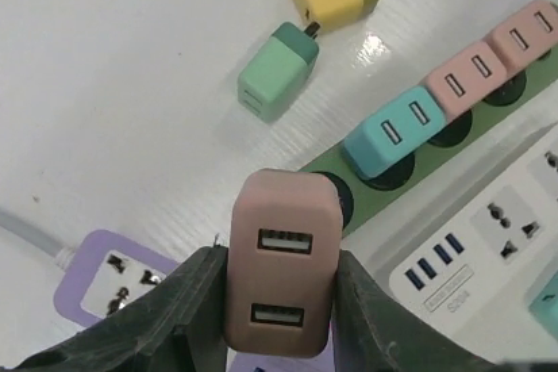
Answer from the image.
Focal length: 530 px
[request] If the image were flipped so that left becomes right, which side of the pink two-port charger plug at (x=283, y=223) would the teal plug at (x=393, y=131) be on, right or left?
[reply] left
[request] If the gripper ignored the item closer to the image's bottom edge, which of the purple power strip at (x=112, y=275) or the white power strip at (x=507, y=218) would it pick?
[reply] the white power strip
[request] To push the teal plug at (x=393, y=131) aside, should the gripper travel along the right or left part of the frame?
[reply] right
[request] If this image were projected onto a see-through screen, is the white power strip at (x=507, y=218) on the left or right for viewers on the projector's side?
[reply] right
[request] Which direction, left or right, should a viewer glance to move from the pink two-port charger plug at (x=283, y=223) over to the long green power strip at (x=396, y=177) in this picture?
[reply] right
[request] Turn the image a quarter turn anticlockwise: which of the white power strip at (x=507, y=218) or the teal plug at (x=393, y=131) is then nearer the right-hand edge?
[reply] the white power strip
